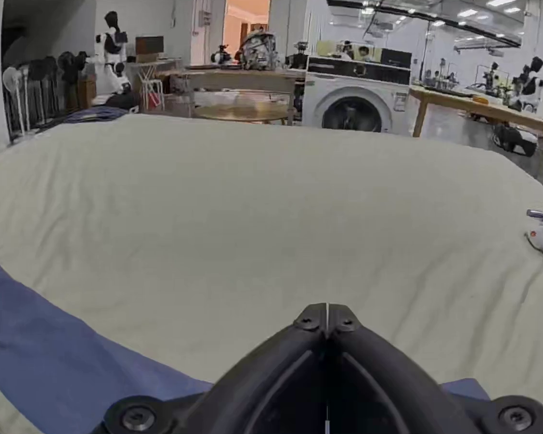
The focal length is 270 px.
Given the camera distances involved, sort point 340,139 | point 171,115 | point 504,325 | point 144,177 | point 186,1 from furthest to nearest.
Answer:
point 186,1 → point 171,115 → point 340,139 → point 144,177 → point 504,325

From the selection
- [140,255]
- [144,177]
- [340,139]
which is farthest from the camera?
[340,139]

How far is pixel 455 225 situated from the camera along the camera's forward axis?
0.442 metres

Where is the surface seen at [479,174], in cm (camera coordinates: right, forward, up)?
(62.4, 65.4, 11.6)

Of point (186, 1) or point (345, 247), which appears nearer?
point (345, 247)

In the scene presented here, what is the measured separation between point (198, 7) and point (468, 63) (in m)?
7.153

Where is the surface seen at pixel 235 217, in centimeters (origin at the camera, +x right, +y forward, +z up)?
(-6.2, 47.4, -0.1)

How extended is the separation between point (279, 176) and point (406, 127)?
44.55 inches

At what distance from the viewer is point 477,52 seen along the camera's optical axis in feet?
16.421

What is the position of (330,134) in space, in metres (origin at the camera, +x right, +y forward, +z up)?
(0.208, 0.936, 0.297)

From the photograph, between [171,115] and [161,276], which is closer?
[161,276]

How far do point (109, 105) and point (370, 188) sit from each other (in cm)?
389.4

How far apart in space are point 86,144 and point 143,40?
5084 millimetres

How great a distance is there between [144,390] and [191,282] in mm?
154

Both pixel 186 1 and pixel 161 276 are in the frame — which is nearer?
pixel 161 276

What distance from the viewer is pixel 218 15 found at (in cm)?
529.0

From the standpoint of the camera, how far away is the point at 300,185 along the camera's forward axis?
0.581 m

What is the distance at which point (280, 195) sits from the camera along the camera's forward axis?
54.1 centimetres

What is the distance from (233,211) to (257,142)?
0.405m

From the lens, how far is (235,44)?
5.933 m

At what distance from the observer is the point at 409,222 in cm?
45.7

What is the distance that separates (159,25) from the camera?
4803 mm

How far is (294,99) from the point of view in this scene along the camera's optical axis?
1658mm
